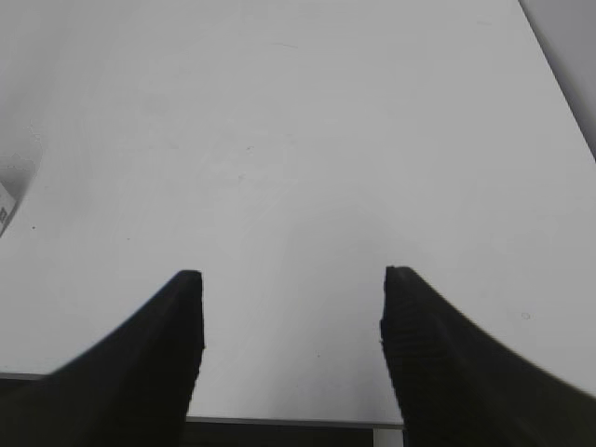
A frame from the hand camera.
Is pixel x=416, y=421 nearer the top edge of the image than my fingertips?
no
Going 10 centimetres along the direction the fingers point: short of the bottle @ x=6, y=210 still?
yes
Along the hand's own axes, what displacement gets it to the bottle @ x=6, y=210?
left by 24.4 centimetres, down by 9.4 centimetres, forward by 26.6 centimetres
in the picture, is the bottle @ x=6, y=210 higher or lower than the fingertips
higher
